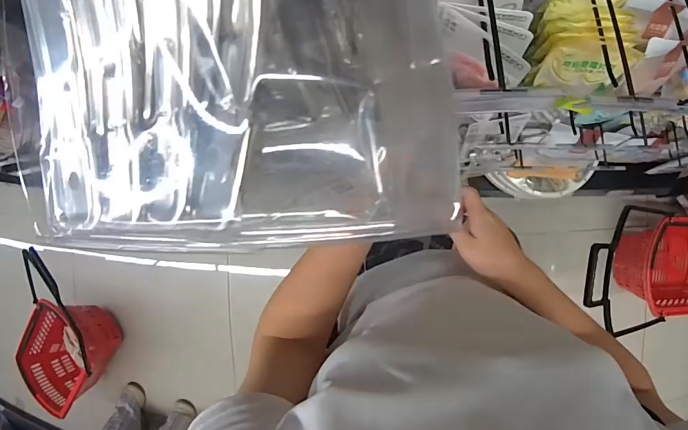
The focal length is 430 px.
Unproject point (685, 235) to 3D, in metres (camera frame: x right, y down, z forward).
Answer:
(1.380, 0.133, 1.331)

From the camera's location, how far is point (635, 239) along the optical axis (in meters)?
1.202

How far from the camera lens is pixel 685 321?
4.565 ft

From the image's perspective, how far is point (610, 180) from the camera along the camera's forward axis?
4.092 ft

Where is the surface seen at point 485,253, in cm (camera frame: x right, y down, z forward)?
(14.9, 4.3, 43.5)

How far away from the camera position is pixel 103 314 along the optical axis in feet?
4.793

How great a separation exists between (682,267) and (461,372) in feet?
5.704

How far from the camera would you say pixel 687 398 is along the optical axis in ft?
4.707

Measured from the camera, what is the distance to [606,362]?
0.265m

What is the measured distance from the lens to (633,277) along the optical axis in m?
1.225

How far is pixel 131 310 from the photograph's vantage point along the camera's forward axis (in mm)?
1637

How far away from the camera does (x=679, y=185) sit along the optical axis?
3.930ft

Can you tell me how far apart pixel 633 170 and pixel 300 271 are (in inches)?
50.79

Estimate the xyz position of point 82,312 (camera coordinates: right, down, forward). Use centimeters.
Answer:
(-99.7, 38.7, 135.3)
